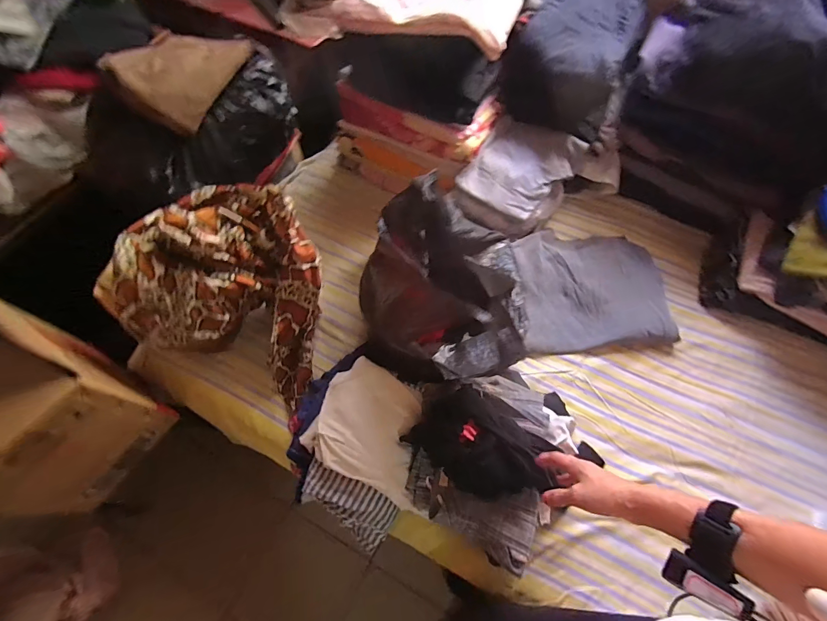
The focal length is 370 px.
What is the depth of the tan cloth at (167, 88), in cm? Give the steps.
Edges: (244, 39), (175, 133)
Actual size ≈ 27.5 cm
Size in pixels = sqrt((244 - 175)^2 + (133 - 39)^2) = 117 px
Depth = focal length * actual size / size in pixels = 370 * 27.5 / 117 = 87.0 cm
